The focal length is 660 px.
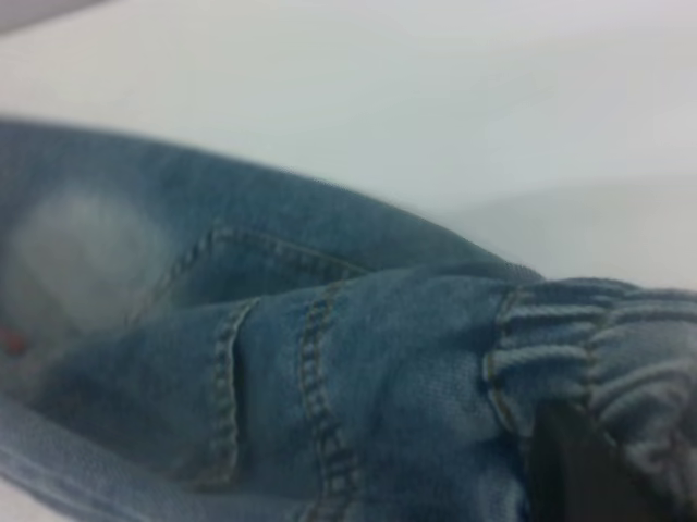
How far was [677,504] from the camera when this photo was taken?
0.359 ft

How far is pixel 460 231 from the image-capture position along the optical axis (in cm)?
28.1

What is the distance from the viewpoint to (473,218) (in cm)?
27.9

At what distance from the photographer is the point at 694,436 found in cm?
10.7

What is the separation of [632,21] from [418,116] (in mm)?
95

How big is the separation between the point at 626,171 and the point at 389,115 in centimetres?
11.1

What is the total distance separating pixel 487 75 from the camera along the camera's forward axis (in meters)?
0.29

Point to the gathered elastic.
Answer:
(588, 348)

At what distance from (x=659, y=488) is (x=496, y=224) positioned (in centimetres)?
17.0

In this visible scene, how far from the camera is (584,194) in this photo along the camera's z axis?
258mm

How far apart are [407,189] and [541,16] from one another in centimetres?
9.7

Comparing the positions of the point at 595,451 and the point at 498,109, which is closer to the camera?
the point at 595,451

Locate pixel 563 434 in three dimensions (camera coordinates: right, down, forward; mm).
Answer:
(35, 27, 107)

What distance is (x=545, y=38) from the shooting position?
29.2cm

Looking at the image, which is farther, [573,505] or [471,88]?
[471,88]

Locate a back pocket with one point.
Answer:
(252, 272)

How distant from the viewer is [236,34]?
37.0 cm

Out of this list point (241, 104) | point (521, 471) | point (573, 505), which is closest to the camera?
point (573, 505)

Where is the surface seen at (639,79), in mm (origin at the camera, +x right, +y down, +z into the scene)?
(116, -73, 261)
